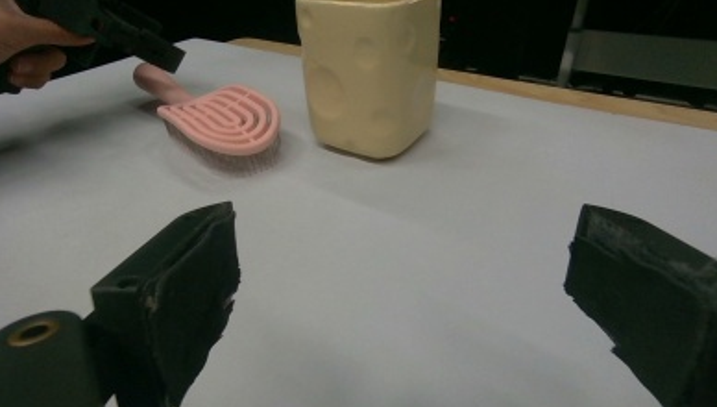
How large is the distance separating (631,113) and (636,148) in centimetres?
9.8

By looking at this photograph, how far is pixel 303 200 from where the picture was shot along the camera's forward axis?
26.8 cm

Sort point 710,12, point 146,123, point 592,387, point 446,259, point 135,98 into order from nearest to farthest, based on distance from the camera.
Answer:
point 592,387 < point 446,259 < point 146,123 < point 135,98 < point 710,12

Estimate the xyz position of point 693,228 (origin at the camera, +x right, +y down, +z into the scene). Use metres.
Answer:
(0.191, 0.014, 0.226)

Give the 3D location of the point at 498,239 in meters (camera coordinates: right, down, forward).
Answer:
(0.079, 0.021, 0.228)

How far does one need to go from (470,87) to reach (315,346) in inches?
12.99

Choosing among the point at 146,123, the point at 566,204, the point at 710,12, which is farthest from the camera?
the point at 710,12

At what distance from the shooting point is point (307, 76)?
28.9cm

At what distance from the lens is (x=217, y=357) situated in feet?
0.579

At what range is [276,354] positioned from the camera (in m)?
0.177

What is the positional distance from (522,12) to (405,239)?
61.66 inches

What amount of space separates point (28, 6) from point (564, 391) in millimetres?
406

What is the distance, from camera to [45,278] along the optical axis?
0.725 feet

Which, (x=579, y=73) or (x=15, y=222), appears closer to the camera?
(x=15, y=222)

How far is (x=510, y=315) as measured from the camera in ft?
0.610

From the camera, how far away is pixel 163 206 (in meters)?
0.271

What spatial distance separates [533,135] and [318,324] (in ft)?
0.783

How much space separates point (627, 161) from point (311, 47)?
0.239 metres

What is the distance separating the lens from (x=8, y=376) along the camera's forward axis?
0.051 meters

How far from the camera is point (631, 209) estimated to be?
0.795 ft

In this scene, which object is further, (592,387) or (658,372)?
(592,387)

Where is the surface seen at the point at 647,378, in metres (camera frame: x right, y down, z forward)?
(0.052, 0.032, 0.072)

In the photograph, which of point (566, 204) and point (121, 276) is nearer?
point (121, 276)
